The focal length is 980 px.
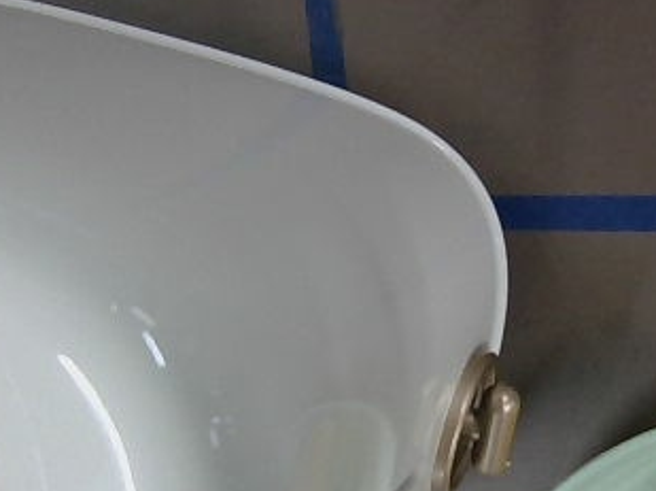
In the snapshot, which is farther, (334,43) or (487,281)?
(334,43)

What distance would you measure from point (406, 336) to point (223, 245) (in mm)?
51

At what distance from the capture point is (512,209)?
276 millimetres

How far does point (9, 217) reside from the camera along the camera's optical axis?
5.69 inches

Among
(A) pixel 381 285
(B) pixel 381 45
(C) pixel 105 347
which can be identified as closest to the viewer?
(C) pixel 105 347

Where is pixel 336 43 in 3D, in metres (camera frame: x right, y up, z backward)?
(0.003, 0.057, -0.285)

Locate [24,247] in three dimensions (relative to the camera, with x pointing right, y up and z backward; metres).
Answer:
(-0.043, 0.000, -0.142)

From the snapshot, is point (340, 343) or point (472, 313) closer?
point (340, 343)

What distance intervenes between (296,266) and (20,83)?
2.68 inches

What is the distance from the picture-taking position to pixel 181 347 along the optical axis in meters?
0.139

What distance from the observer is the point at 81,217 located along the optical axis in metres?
0.147

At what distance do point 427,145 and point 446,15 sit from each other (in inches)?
1.54

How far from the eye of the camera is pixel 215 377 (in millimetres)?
141

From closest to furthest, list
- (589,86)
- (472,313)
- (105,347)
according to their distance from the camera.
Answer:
(105,347)
(472,313)
(589,86)

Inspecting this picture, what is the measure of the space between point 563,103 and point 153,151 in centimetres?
12.9

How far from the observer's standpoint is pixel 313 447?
158 mm

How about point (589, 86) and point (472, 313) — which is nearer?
point (472, 313)

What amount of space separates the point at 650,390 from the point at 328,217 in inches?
5.31

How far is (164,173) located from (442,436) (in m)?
0.097

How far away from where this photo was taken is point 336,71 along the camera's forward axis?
0.940 ft

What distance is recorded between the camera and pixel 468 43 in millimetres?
269

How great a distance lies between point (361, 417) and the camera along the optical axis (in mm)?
173

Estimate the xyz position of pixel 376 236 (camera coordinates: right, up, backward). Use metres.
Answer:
(0.010, 0.002, -0.197)
